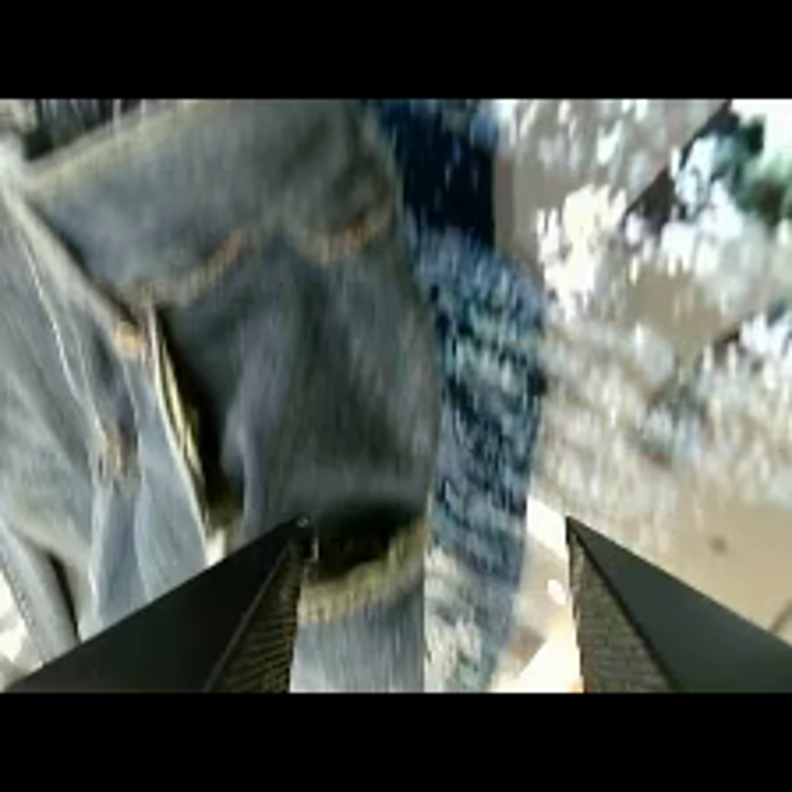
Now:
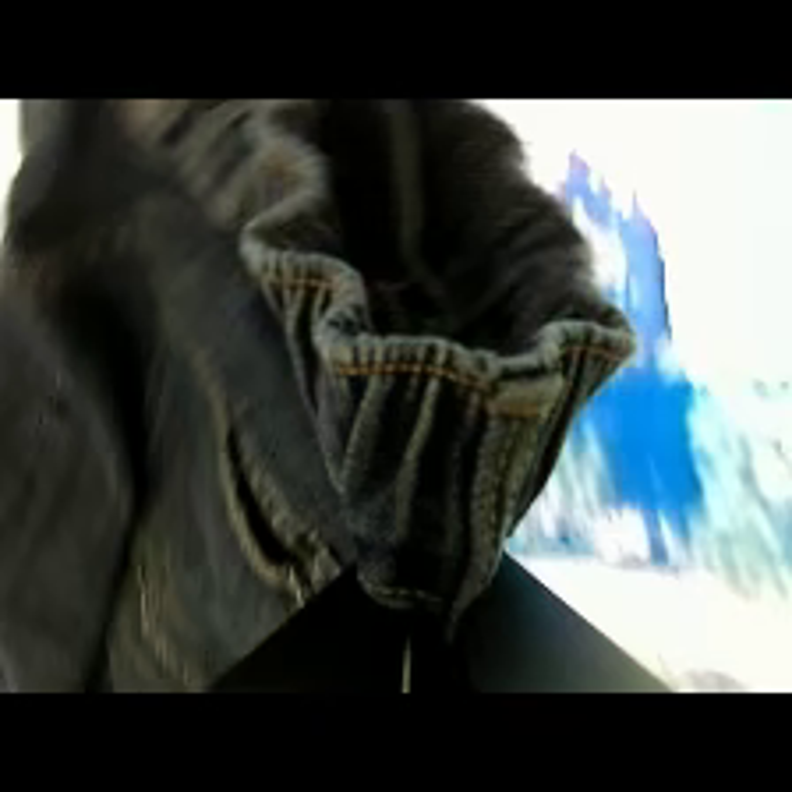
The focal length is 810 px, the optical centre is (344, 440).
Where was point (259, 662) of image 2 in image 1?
on the gripper
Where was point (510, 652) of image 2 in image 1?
on the gripper
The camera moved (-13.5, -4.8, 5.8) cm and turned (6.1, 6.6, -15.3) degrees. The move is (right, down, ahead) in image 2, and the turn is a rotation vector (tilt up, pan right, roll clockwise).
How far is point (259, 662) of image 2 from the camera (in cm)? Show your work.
In image 1: it moves with the camera, so can't triangulate
Estimated depth ≈ 10.5 cm
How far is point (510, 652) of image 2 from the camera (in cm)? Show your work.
In image 1: it moves with the camera, so can't triangulate
Estimated depth ≈ 10.9 cm
